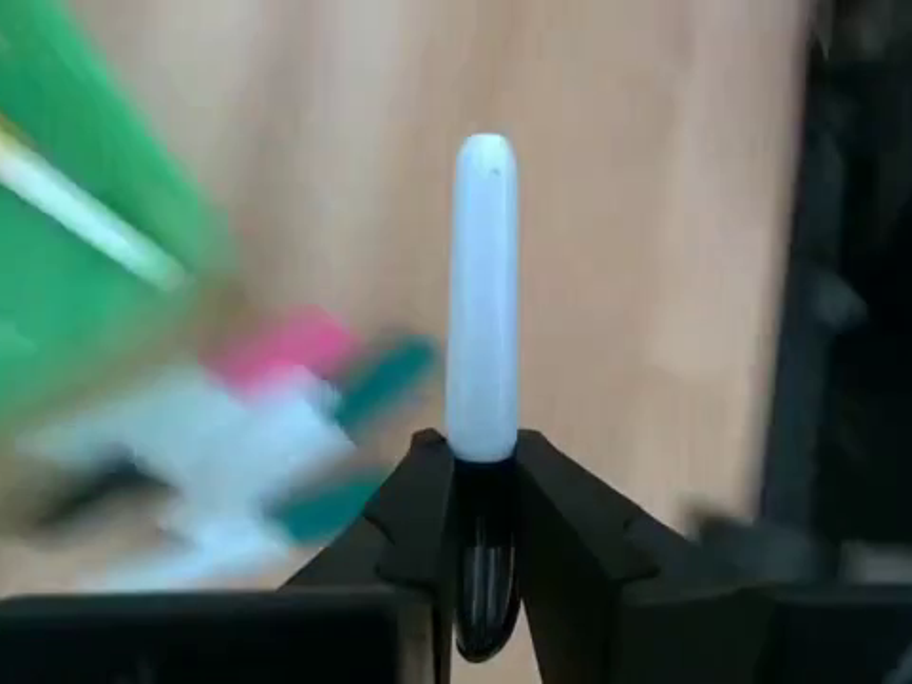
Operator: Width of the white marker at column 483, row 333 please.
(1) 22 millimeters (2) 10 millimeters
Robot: 2
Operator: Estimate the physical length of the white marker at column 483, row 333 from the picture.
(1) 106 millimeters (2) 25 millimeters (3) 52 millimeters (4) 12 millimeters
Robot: 3
